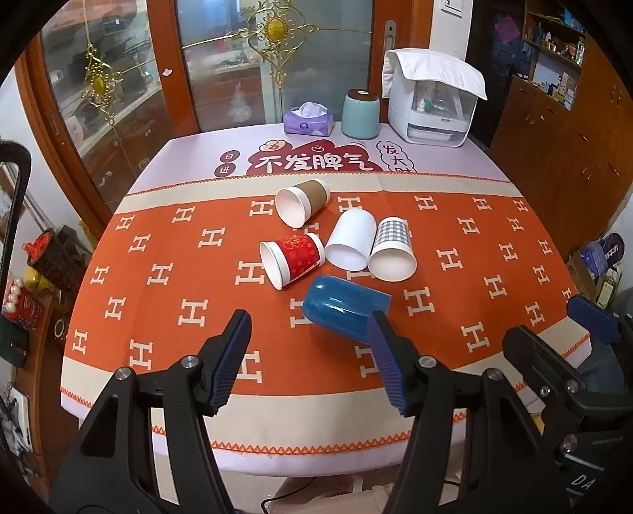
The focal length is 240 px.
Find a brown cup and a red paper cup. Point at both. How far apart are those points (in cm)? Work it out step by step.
Brown cup: at (302, 199), depth ~ 39.5 cm
Red paper cup: at (292, 260), depth ~ 33.1 cm
Gap across the image ~ 9.7 cm
Depth gap = 39.5 - 33.1 = 6.4 cm
Straight-line distance = sqrt(gap across the image**2 + depth gap**2) = sqrt(9.7**2 + 6.4**2) = 11.6 cm
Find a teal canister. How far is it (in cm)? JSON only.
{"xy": [360, 115], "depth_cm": 60.2}
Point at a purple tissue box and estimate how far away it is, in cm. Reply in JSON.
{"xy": [307, 123], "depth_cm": 64.0}
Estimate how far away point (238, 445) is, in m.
0.22
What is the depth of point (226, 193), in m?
0.51
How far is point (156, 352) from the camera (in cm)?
29.2
